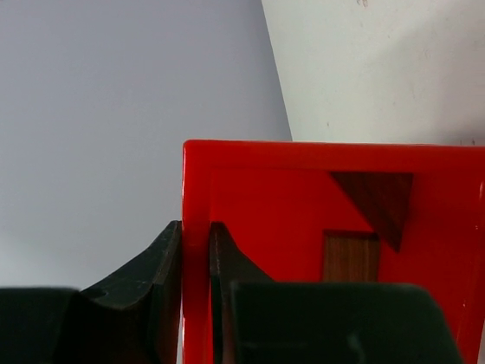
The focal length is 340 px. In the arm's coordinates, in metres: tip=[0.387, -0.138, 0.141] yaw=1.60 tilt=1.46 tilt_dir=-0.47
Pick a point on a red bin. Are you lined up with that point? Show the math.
Red bin: pixel (320, 154)
Spot straight below the gripper: (440, 192)
Offset right in the image: about -0.032 m
Offset up in the image: about 0.018 m
Image right, in the arm's axes = (cos(yaw), sin(yaw)) = (cos(1.60), sin(1.60)) = (-0.029, 1.000)
Image up, in the arm's axes = (-sin(yaw), cos(yaw)) = (-1.000, -0.029)
Move = offset right * image right + offset up * image up = -0.032 * (-0.029, 1.000) + 0.018 * (-1.000, -0.029) = (-0.017, -0.033) m
Target = tip + move = (0.387, -0.138) + (-0.017, -0.033) = (0.370, -0.171) m
Distance to move = sqrt((-0.017)^2 + (-0.033)^2) = 0.037 m
Lined up (within 0.02 m)? 0.037 >= 0.02, so no
